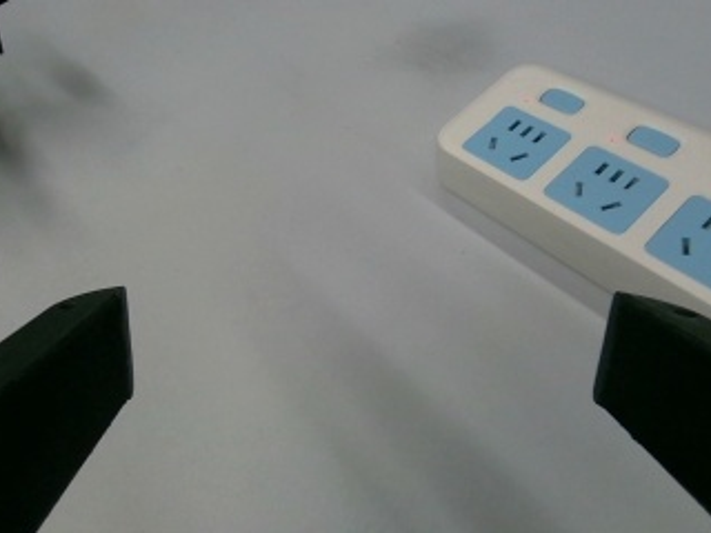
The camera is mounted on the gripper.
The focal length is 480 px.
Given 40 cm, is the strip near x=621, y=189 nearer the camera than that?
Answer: Yep
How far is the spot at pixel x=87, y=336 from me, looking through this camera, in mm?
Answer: 74 mm
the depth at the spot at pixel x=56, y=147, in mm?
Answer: 321 mm
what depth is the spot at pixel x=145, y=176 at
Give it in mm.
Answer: 291 mm
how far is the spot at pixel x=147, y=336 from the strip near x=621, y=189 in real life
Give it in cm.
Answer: 22.0 cm
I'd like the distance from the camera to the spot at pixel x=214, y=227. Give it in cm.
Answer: 26.0 cm
